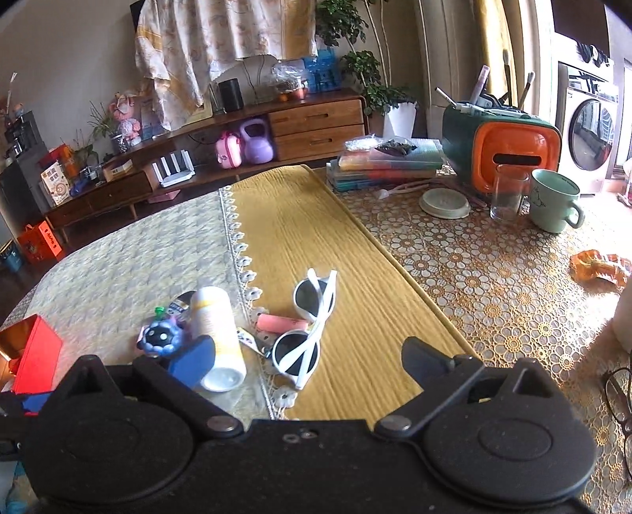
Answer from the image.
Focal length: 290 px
| spatial distance the point at (262,130) to the green mug seen at (553,202) | 154 cm |
| spatial distance the round lid seen at (444,204) to the pink tube seen at (281,324) | 31 cm |
| spatial distance the point at (283,290) to the point at (232,149) | 146 cm |
| spatial distance the point at (266,262) to the point at (255,276) | 3 cm |
| spatial distance the point at (90,257) to the point at (246,407) | 52 cm |
| the pink tube seen at (281,324)-the round lid seen at (444,204) closer to camera | the pink tube |
| the green mug seen at (553,202) range from camera | 30 cm |
